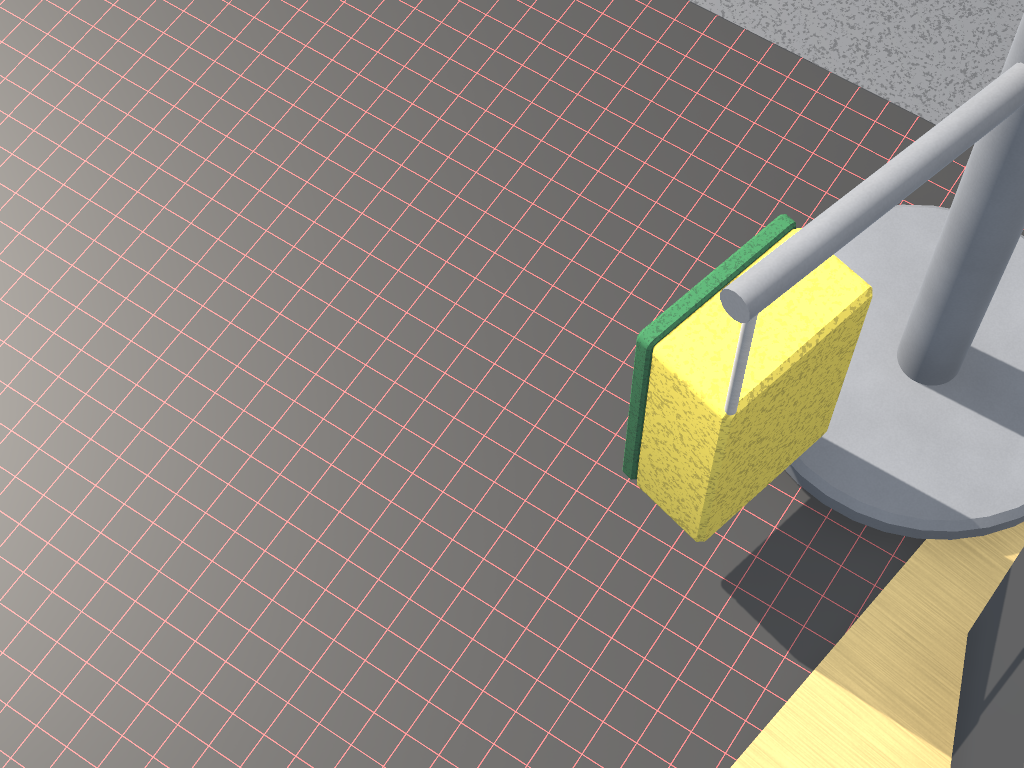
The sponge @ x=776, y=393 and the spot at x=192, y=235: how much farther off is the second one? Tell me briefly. 17.9 centimeters more distance.
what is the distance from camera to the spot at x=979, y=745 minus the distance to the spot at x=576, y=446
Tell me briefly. -10.6 centimeters, approximately.
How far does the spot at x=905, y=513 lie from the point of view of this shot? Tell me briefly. Approximately 64.9 centimeters.
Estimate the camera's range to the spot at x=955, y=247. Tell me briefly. Around 59.3 centimeters.
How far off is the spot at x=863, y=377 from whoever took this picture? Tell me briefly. 67.4 centimeters from the camera.
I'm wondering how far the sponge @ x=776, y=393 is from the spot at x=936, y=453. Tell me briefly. Around 13.8 centimeters.
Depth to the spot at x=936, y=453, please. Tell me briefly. Maybe 65.9 centimeters.
